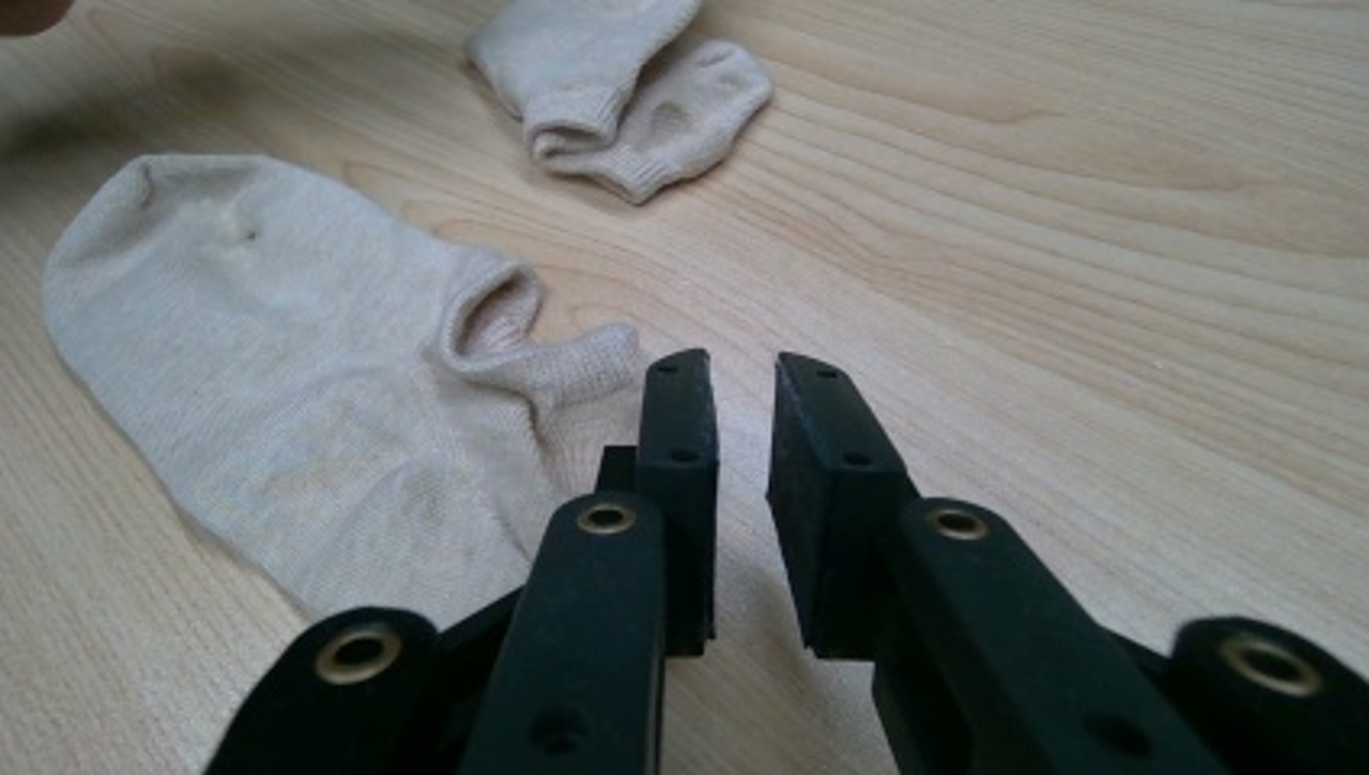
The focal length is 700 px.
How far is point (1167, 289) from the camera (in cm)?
14.9
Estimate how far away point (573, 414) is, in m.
0.142
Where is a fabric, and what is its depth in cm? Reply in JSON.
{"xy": [634, 111], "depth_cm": 19.6}
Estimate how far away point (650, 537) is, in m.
0.067
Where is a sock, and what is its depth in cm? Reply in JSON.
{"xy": [305, 360], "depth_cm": 15.8}
